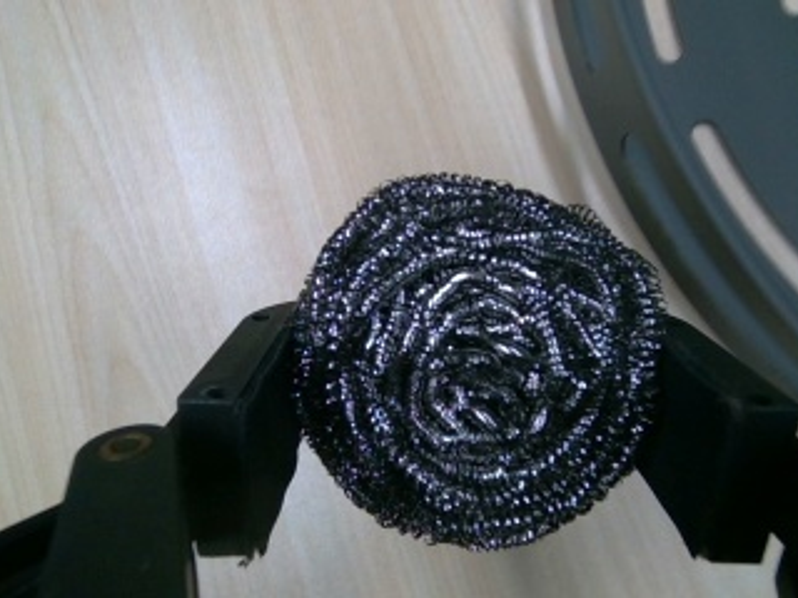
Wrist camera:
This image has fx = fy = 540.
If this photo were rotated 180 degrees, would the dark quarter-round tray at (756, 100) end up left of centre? yes
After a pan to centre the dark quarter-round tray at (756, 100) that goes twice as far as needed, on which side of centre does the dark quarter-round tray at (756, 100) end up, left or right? left
